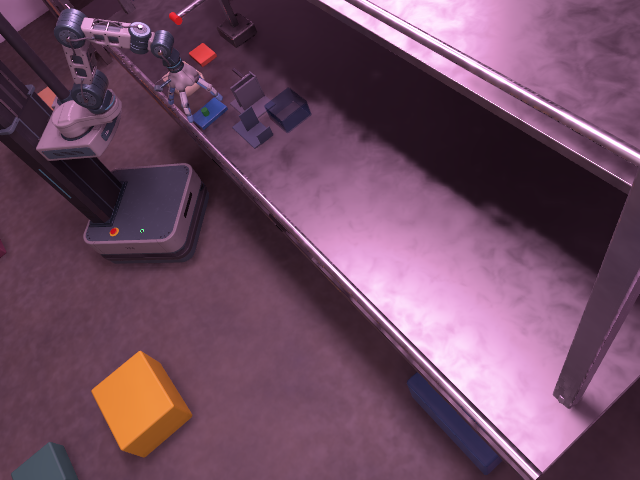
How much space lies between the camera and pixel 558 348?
1.381m

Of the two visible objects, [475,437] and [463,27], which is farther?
[475,437]

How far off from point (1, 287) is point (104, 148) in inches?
51.58

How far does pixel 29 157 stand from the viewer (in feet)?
7.279

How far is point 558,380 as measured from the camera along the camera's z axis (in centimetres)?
122.6

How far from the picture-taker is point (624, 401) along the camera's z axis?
1929mm

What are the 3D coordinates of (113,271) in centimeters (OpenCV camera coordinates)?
(-106.4, 16.2, 282.0)

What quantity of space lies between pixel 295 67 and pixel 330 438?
146.0cm

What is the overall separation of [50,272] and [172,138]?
3.294ft

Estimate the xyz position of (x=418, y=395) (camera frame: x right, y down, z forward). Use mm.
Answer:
(347, 547, 1926)

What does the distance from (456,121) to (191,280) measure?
1.492m

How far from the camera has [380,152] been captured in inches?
72.59

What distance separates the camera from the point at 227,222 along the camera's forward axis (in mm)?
2793

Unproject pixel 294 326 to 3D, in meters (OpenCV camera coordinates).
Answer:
(-0.112, 0.380, 2.401)

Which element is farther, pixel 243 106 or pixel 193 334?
pixel 193 334

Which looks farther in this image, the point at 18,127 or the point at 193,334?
the point at 193,334

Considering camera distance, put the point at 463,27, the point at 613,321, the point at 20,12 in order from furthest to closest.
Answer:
the point at 20,12, the point at 463,27, the point at 613,321

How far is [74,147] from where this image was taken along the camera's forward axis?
7.065 ft

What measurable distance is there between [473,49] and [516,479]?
1.472 metres

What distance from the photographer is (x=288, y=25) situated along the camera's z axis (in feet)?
7.593

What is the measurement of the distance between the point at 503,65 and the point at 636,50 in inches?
9.67

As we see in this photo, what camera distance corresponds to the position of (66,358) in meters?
2.622

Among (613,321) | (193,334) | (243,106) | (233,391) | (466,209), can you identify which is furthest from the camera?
(193,334)
